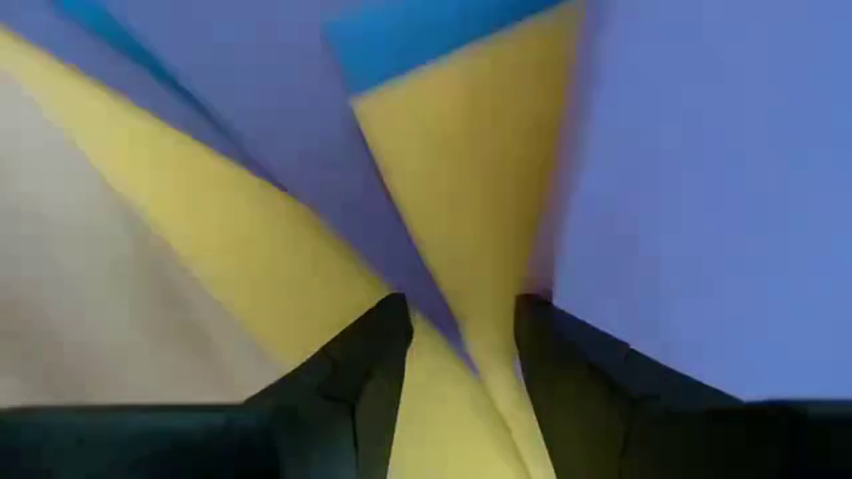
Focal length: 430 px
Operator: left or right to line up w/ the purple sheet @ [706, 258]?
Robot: right
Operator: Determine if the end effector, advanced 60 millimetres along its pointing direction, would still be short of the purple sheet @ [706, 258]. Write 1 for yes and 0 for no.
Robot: 0
